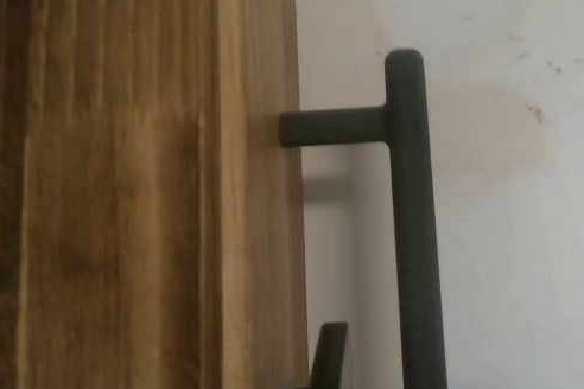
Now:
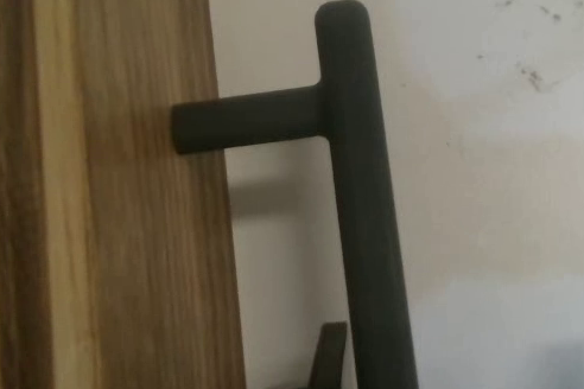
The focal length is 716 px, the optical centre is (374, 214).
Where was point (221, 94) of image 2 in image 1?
[302, 107]
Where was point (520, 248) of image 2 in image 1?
[519, 241]
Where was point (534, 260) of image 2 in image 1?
[530, 251]
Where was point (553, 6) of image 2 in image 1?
[556, 61]
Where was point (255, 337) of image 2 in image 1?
[313, 294]
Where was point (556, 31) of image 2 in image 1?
[557, 80]
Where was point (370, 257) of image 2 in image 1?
[413, 227]
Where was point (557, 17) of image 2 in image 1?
[558, 69]
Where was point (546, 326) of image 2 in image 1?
[535, 302]
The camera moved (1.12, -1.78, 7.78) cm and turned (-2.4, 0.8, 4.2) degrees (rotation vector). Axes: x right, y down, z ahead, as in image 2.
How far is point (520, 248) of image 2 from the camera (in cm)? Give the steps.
In image 1: (519, 241)
Lens distortion: small
With the camera's turn undone = (519, 241) rotated by (2.4, -0.8, -4.2) degrees = (509, 201)
Shift in y = 201 − 248 = -47 px
Pixels from centre = 201 − 214 = -13 px
Depth = (focal length × move down − pixels from centre × move ahead) ÷ shift = (716 × (-1.78) − (-13) × 7.78) ÷ (-47) = (-1274.48 − (-101.14)) ÷ (-47) = -1173.34 ÷ (-47) = 25.0 cm
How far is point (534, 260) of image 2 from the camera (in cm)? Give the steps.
In image 1: (530, 251)
Lens distortion: small
With the camera's turn undone = (530, 251) rotated by (2.4, -0.8, -4.2) degrees = (521, 210)
Shift in y = 210 − 260 = -50 px
Pixels from centre = 210 − 214 = -4 px
Depth = (focal length × move down − pixels from centre × move ahead) ÷ shift = (716 × (-1.78) − (-4) × 7.78) ÷ (-50) = (-1274.48 − (-31.12)) ÷ (-50) = -1243.36 ÷ (-50) = 24.9 cm
